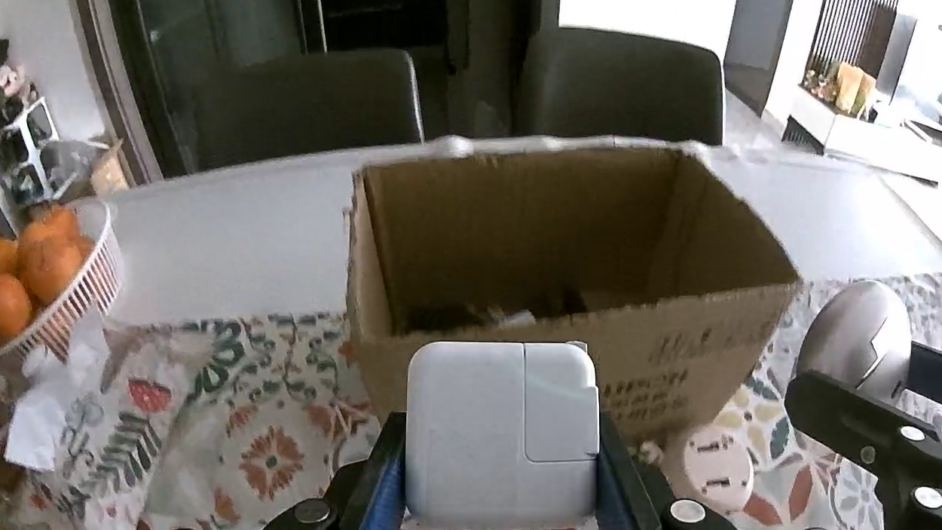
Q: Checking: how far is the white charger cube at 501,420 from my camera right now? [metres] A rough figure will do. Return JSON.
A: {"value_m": 0.10}
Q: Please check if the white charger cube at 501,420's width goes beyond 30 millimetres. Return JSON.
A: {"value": true}
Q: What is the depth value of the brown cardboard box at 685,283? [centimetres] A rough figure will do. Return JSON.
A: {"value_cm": 34}
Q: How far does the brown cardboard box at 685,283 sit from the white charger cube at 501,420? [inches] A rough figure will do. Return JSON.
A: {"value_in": 11}
